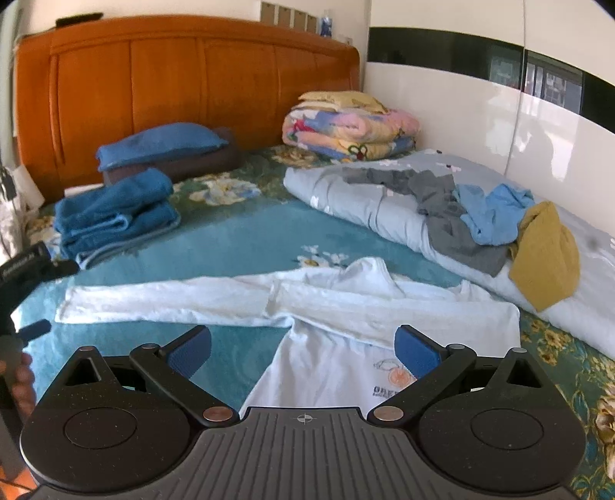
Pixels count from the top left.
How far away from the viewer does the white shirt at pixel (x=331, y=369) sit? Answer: About 30.4 centimetres.
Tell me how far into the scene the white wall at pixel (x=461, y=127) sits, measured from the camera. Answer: I'd say 143.6 centimetres.
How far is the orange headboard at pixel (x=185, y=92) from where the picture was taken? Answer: The camera is 85.9 centimetres from the orange headboard at pixel (x=185, y=92).
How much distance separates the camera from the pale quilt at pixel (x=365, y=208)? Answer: I'd estimate 59.7 centimetres.
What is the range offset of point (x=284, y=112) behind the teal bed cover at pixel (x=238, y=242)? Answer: Roughly 68.3 centimetres.
